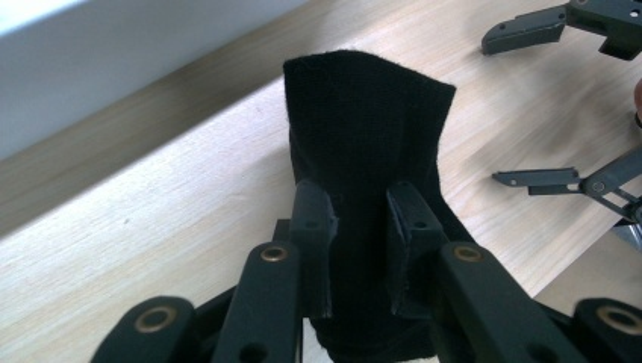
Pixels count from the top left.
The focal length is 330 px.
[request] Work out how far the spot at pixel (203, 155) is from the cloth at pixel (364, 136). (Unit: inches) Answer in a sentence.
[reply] The straight-line distance between the spot at pixel (203, 155) and the cloth at pixel (364, 136) is 3.8 in.
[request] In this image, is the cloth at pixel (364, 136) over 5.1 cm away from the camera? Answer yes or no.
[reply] yes
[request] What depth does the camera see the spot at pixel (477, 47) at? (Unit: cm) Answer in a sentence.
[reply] From the viewpoint of this photo, the spot at pixel (477, 47) is 20.5 cm away.
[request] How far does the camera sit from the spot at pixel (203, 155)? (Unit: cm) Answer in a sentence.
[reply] The spot at pixel (203, 155) appears at a camera distance of 15.6 cm.
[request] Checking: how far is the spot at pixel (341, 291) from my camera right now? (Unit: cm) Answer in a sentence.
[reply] Relative to the camera, the spot at pixel (341, 291) sits at a depth of 9.4 cm.
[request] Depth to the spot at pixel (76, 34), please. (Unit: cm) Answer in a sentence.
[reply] The depth of the spot at pixel (76, 34) is 8.4 cm.
